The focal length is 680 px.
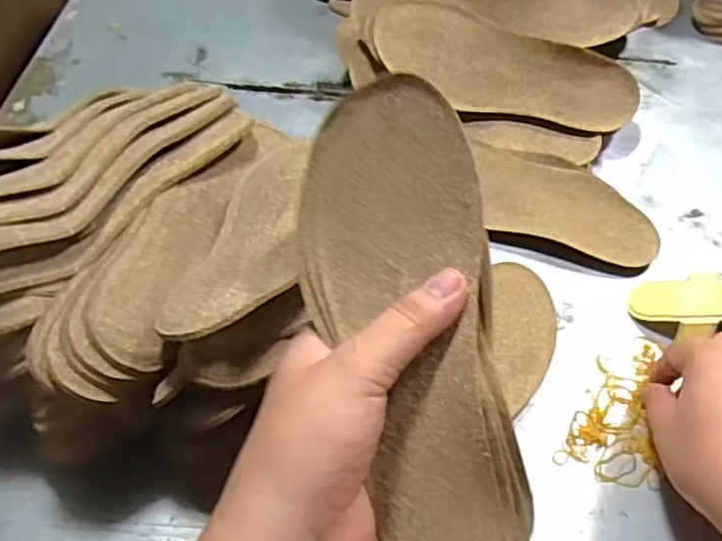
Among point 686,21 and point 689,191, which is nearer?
point 689,191

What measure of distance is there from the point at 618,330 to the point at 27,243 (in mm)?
412

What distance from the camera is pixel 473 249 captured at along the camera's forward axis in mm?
327

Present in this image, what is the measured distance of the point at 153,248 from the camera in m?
0.45

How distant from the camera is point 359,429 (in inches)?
11.43

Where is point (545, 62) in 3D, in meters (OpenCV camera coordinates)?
(0.167, -0.188, 0.601)

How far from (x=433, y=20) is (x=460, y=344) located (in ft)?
1.35

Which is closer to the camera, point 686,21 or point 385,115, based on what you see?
point 385,115

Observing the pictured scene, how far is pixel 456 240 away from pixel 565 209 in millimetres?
269

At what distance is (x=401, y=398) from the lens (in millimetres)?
325

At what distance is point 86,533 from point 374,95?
12.62 inches

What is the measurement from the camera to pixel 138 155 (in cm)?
46.8

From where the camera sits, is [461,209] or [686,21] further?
[686,21]

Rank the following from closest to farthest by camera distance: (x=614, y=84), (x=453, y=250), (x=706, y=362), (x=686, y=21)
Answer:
(x=453, y=250) → (x=706, y=362) → (x=614, y=84) → (x=686, y=21)

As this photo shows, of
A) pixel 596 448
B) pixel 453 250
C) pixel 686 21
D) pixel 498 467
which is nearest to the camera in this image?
pixel 498 467

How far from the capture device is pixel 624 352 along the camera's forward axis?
1.653ft

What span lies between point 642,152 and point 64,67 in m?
0.58

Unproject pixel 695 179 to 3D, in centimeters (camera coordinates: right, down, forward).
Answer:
(31.9, -8.7, 61.9)

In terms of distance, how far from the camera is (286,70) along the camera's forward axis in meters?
0.72

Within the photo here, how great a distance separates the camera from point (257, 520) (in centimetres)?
28.2

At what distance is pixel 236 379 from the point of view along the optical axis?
387 millimetres

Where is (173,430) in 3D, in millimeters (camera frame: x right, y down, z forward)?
(-117, 101, 443)

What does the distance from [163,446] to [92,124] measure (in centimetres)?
22.5
